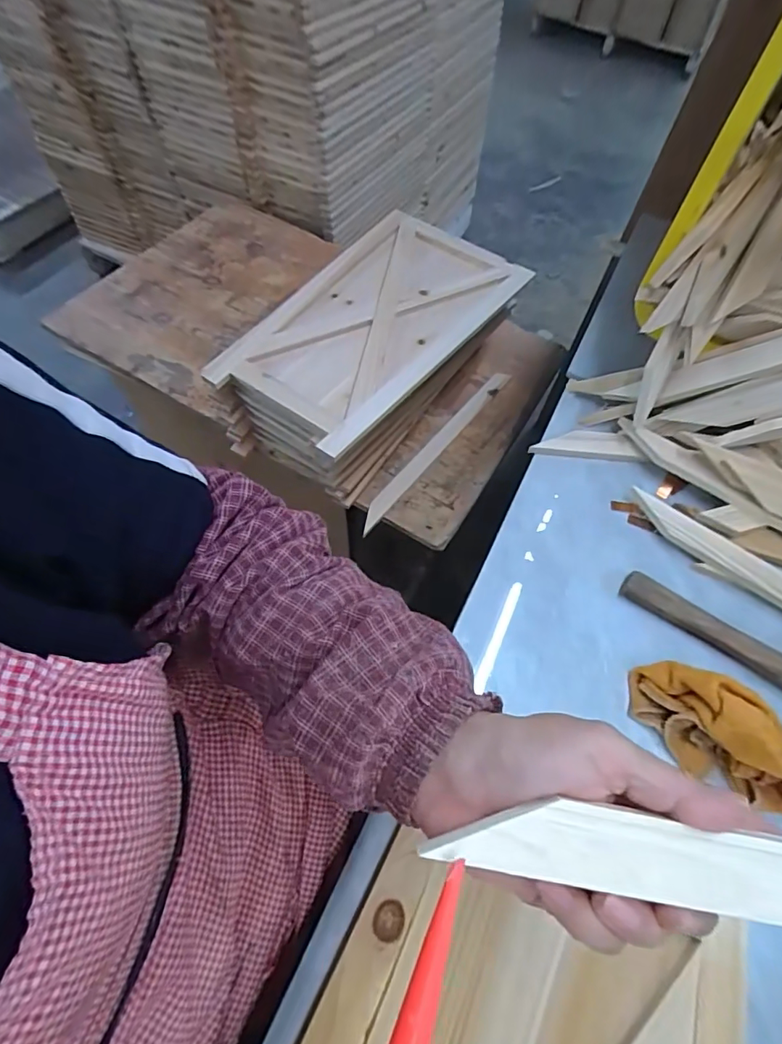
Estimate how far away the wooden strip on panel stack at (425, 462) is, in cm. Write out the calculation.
Edge pixels: (506, 374), (364, 529)
True size ≈ 34.2 cm
Apparent size = √((506 − 364)² + (529 − 374)²) = 210 px
Focal length ≈ 490 px
Depth = focal length × true size ÷ apparent size = 490 × 34.2 ÷ 210 = 79.8 cm
